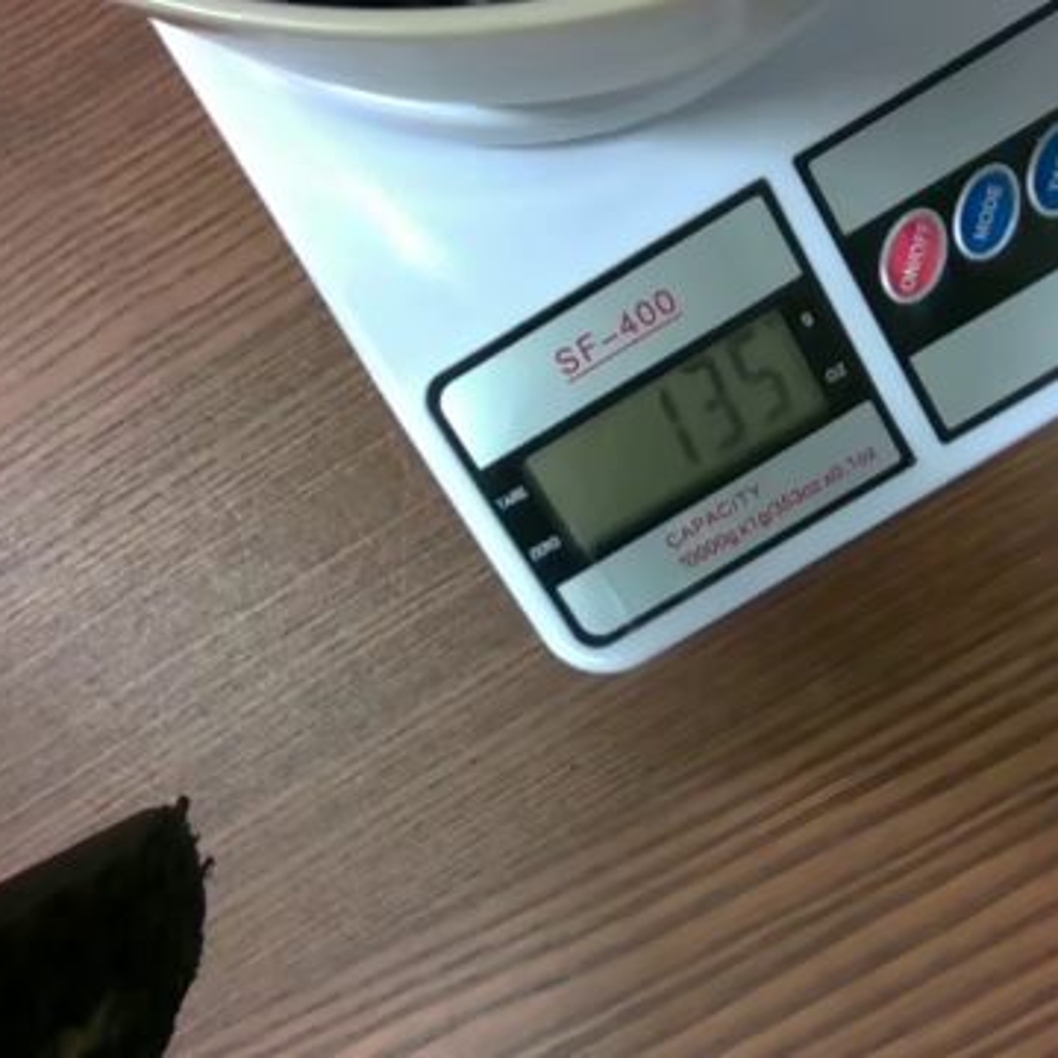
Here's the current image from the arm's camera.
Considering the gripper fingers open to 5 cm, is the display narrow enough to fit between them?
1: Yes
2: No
1: Yes
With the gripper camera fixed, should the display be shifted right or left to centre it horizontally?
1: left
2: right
1: left
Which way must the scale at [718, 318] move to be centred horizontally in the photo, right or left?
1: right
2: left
2: left
